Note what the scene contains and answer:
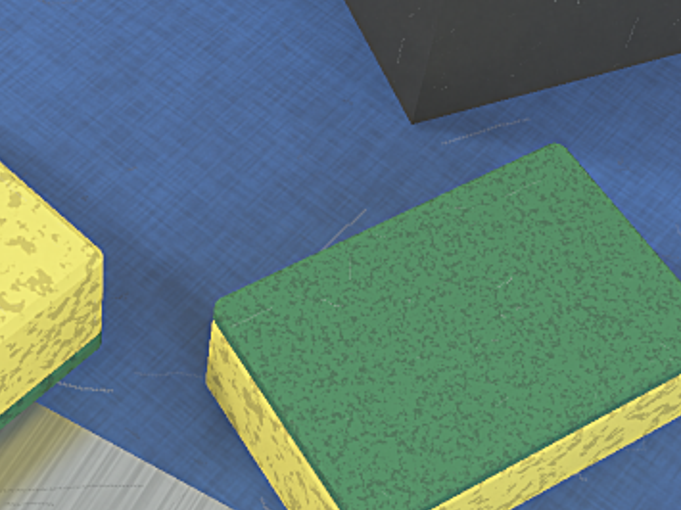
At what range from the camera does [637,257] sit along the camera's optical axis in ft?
1.277

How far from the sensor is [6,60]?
0.445 metres

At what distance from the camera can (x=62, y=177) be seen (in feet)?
1.398

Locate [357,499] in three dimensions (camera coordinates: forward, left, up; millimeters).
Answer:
(347, -3, -50)

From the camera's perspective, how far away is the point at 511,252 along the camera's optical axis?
38.6cm

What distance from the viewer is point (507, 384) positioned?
1.203 ft

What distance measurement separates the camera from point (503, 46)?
435 mm

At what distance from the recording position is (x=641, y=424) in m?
0.394

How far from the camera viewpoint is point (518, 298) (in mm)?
379

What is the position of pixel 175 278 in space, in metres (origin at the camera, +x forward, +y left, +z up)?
(0.414, 0.041, -0.006)

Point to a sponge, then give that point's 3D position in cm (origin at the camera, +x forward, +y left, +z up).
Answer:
(455, 363), at (36.8, -2.5, -2.3)
